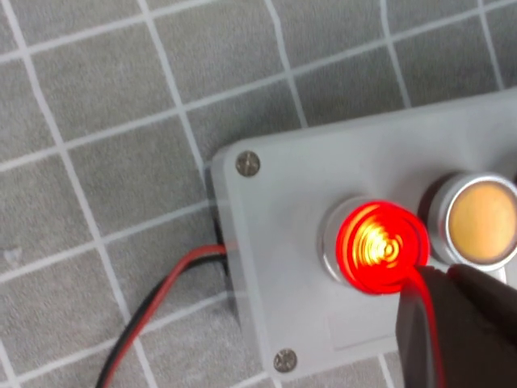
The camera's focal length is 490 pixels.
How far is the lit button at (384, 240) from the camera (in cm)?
12.8
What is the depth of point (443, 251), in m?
0.14
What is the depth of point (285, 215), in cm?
14.0
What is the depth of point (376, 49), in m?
0.21
